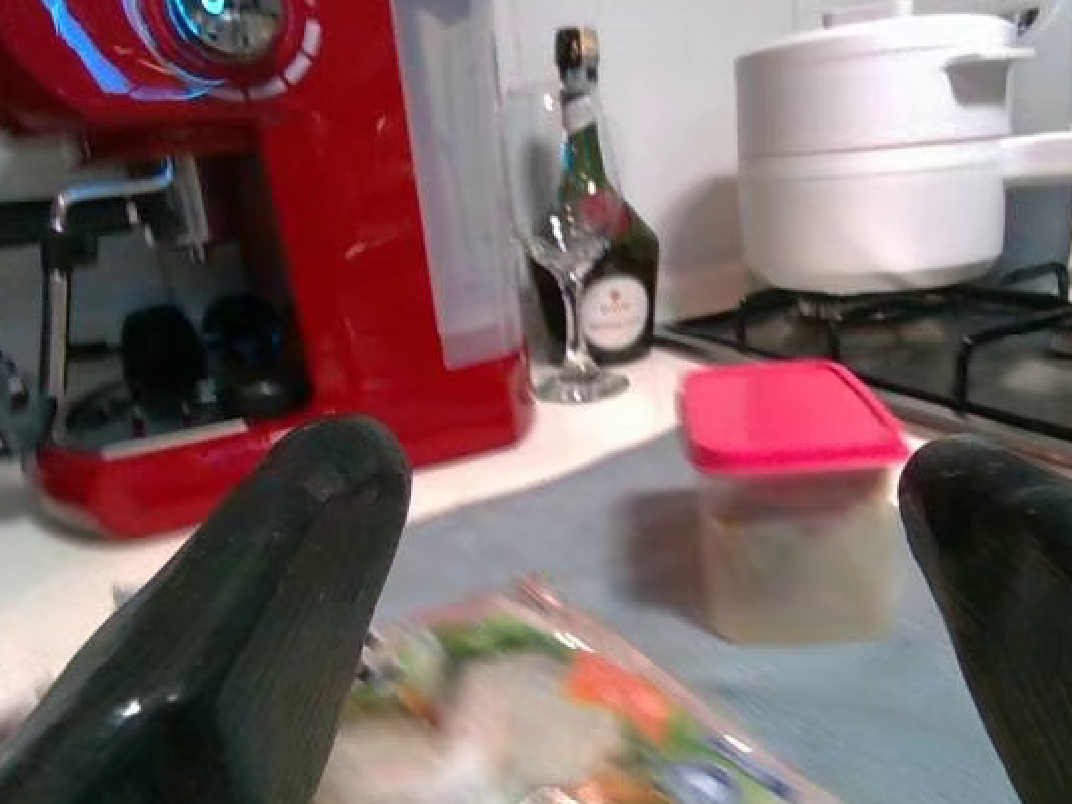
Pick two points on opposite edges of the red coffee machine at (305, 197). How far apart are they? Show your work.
True size ≈ 21.8 cm
Edge pixels: (50, 220), (503, 181)
Size in the image = √((503 - 50)² + (220 - 181)²) = 455 px
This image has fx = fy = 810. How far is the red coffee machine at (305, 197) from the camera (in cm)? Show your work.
Depth = focal length · true size / size in the image = 810 · 21.8 / 455 = 38.8 cm
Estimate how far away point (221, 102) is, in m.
0.362
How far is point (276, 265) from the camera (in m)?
0.413
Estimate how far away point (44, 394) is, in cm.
37.7
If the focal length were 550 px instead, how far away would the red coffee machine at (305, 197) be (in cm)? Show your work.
Depth = focal length · true size / size in the image = 550 · 21.8 / 455 = 26.4 cm
